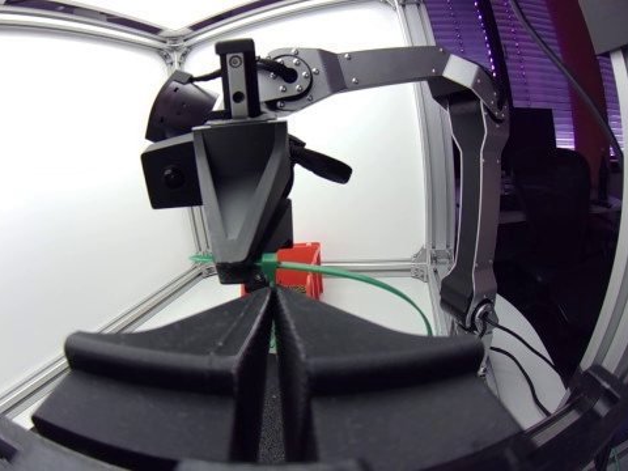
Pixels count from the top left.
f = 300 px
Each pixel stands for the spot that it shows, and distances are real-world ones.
The spot at pixel column 496, row 140 from the spot at pixel column 244, row 322, distance? Approximately 38.1 centimetres.
What's the camera depth reading for the spot at pixel column 442, row 191? It's about 69.5 centimetres away.
Compute the depth of the spot at pixel column 94, row 305 in camera coordinates. Somewhere near 54.8 centimetres.
Need the closer of the spot at pixel column 441, row 322 and the spot at pixel column 496, row 140 to the camera. I'd say the spot at pixel column 496, row 140.
Let me know the depth of the spot at pixel column 244, row 322. Roughly 6.5 centimetres.
